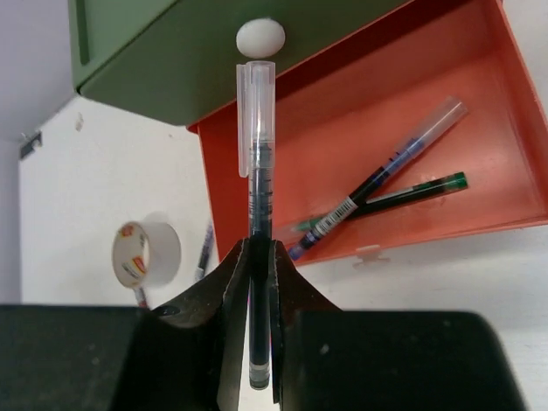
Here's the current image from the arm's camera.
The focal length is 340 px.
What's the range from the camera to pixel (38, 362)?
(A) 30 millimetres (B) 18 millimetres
(A) 30 millimetres

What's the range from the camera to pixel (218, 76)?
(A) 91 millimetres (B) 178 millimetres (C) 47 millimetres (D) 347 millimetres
(B) 178 millimetres

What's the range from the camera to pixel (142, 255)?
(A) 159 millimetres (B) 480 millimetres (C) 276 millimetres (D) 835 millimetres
(B) 480 millimetres

